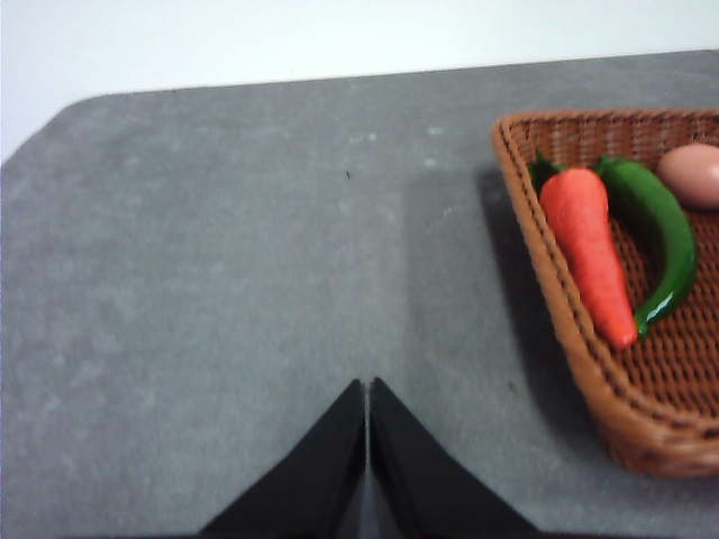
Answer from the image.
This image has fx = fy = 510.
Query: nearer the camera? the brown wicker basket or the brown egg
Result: the brown wicker basket
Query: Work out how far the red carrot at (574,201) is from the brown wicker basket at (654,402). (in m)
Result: 0.161 metres
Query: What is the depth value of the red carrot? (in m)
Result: 0.319 metres
